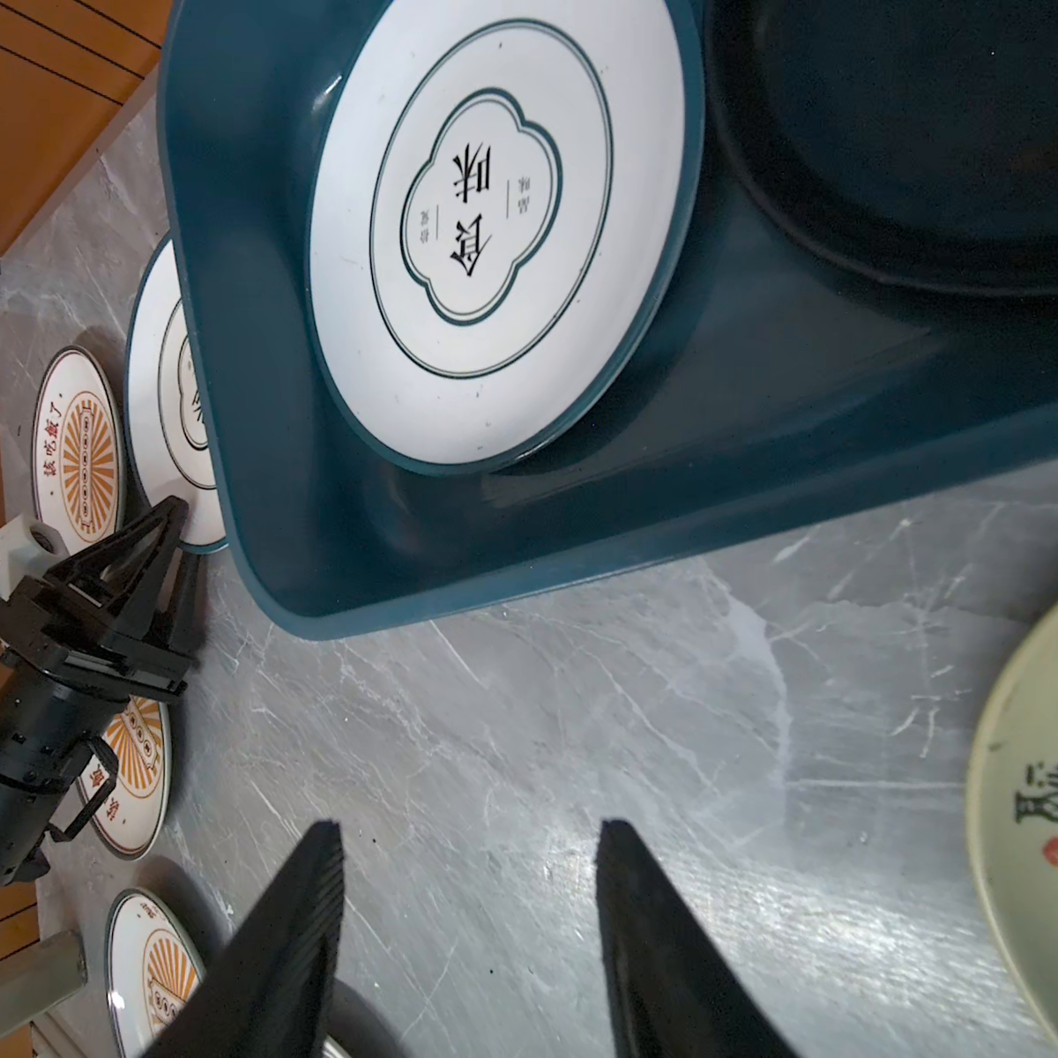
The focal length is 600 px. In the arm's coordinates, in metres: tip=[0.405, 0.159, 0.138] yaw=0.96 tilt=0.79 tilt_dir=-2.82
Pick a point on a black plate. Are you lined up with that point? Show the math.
Black plate: at (1014, 138)
Going straight down, the gripper lands at: (704, 671)
Error right in the picture ≈ 0.069 m
Error up in the picture ≈ 0.124 m
Picture right, in the arm's axes = (cos(yaw), sin(yaw)) = (cos(0.96), sin(0.96)) = (0.574, 0.819)
Picture up, in the arm's axes = (-sin(yaw), cos(yaw)) = (-0.819, 0.574)
Move = error right * picture right + error up * picture up = 0.069 * (0.574, 0.819) + 0.124 * (-0.819, 0.574) = (-0.062, 0.128) m
New position = tip + move = (0.405, 0.159) + (-0.062, 0.128) = (0.343, 0.287) m
Length of the move = sqrt((-0.062)^2 + 0.128^2) = 0.142 m
Lined up (within 0.02 m)? 0.142 >= 0.02, so no
